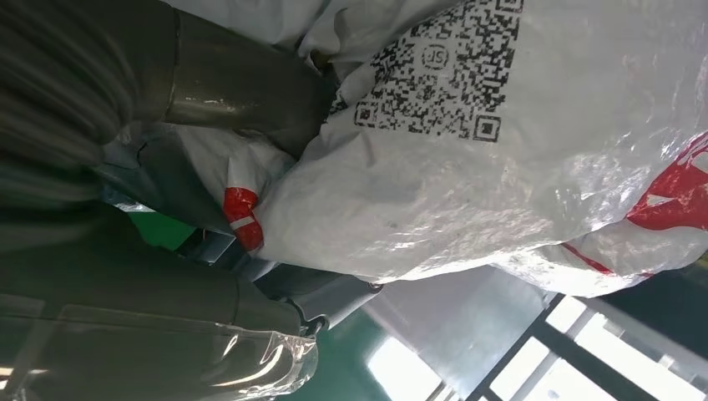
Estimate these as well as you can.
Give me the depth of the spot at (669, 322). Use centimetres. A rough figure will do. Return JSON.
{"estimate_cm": 26}
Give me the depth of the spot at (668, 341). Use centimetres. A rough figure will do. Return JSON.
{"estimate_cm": 26}
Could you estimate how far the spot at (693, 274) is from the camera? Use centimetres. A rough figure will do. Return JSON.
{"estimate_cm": 27}
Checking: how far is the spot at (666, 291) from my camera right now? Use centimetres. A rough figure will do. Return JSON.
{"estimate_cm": 27}
